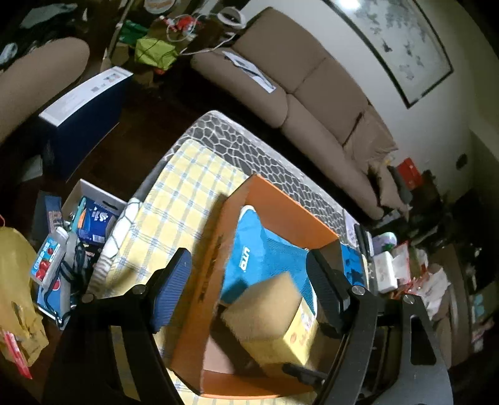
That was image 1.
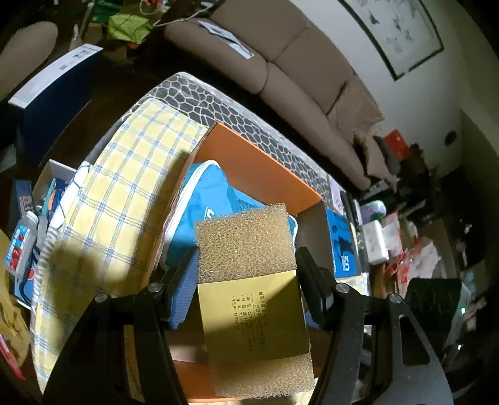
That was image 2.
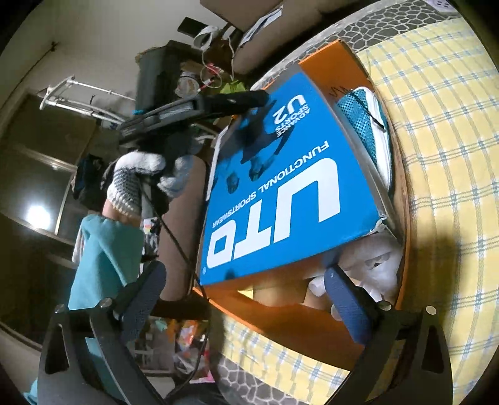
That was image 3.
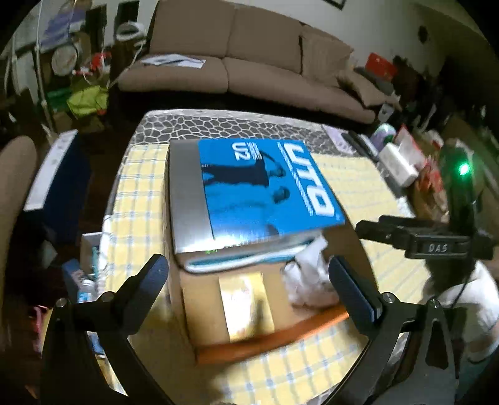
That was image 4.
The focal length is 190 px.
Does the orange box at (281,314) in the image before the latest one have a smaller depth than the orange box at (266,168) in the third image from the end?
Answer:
Yes.
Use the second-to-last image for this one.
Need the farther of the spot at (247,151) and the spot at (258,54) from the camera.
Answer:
The spot at (258,54).
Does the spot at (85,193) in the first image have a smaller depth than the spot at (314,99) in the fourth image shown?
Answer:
Yes.
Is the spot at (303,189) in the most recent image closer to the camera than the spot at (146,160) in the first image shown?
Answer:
Yes.
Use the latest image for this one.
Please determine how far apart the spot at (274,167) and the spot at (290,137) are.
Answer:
31.8 cm.
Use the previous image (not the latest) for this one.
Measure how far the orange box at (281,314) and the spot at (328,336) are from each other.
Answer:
6.3 cm.
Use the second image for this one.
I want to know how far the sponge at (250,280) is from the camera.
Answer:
9.5 cm.
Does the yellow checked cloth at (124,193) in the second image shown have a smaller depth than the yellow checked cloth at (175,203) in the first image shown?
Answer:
Yes.
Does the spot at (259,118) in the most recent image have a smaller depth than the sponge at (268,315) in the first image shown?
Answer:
No.
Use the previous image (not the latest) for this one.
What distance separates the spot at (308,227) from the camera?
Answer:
9.9 cm.
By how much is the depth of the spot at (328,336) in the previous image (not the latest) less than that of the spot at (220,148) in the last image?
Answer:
13.8 cm.
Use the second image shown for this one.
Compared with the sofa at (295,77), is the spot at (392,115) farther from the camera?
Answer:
Yes.
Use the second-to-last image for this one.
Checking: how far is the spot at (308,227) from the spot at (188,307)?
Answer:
85.0 cm.
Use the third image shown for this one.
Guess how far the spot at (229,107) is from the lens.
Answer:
16.0 cm.
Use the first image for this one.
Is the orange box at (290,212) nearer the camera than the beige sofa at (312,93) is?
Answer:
Yes.
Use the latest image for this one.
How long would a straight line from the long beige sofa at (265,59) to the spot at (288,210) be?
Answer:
147.5 cm.
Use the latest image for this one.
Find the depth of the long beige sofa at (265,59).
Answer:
119.6 cm.
